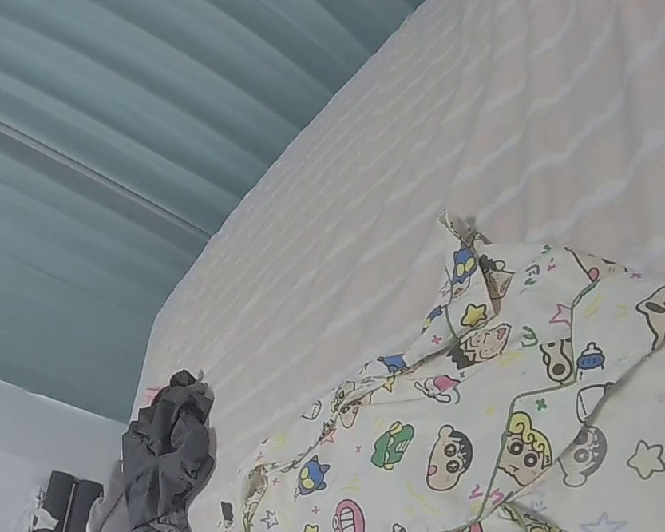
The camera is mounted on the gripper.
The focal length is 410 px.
Which one is more in the foreground, the point at x=445, y=410 or the point at x=607, y=335?
Answer:
the point at x=607, y=335
From this vantage point, how far off is the point at x=68, y=449?
Answer:
around 85.3 inches
Depth to the point at x=343, y=454, please.
Answer:
around 14.5 inches
How far into the scene is the point at x=639, y=346, counting from the camera?
Answer:
around 8.2 inches
Given the point at x=659, y=254 and the point at x=49, y=451, return the one farther from the camera.
Answer:
the point at x=49, y=451
How far are the point at x=607, y=335 and the point at x=68, y=449 from each other?
Answer:
around 113.7 inches
How much is the distance from the point at x=639, y=346 to the point at x=49, y=451?
Answer:
around 113.8 inches
